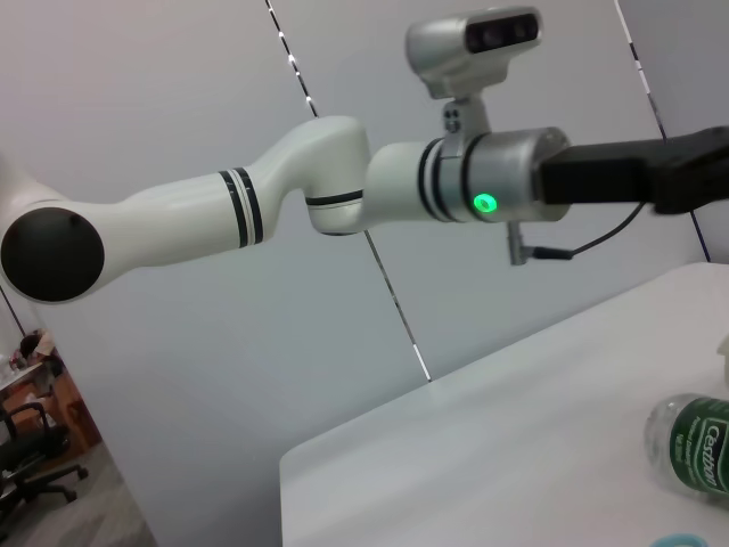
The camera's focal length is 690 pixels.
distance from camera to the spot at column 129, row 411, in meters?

0.855 m

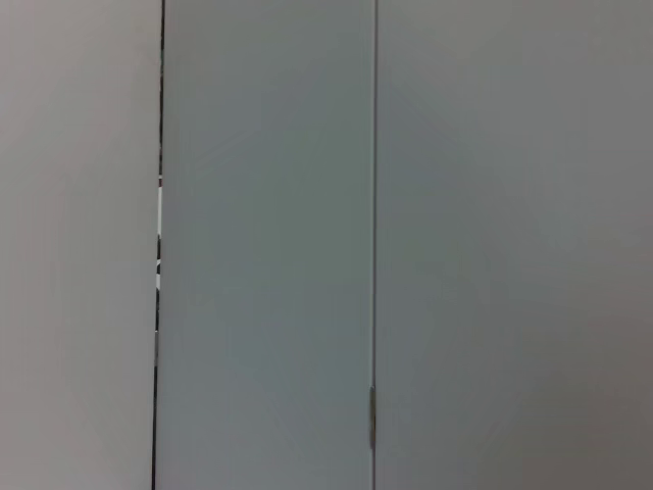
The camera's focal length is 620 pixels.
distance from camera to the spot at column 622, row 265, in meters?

0.341 m

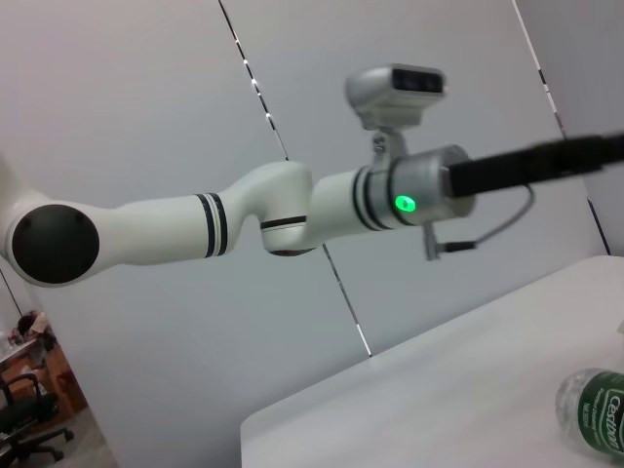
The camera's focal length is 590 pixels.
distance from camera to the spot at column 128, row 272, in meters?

0.843 m

